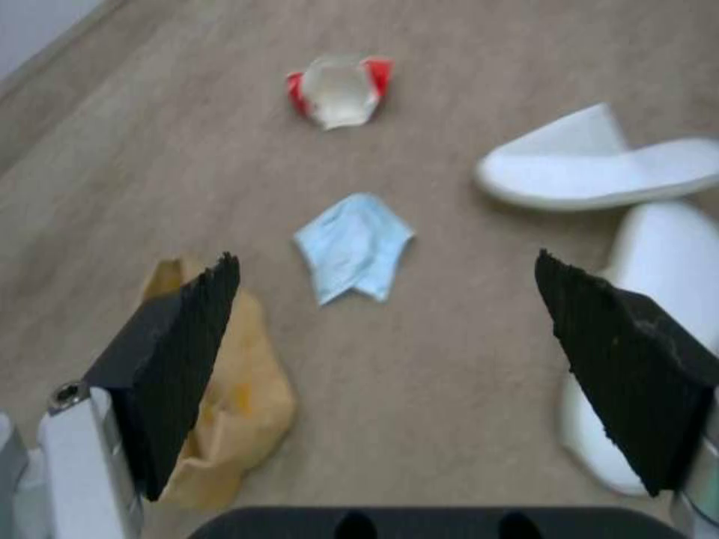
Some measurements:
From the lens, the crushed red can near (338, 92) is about 52.2 cm away.
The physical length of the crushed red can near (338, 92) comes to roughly 14.2 cm.
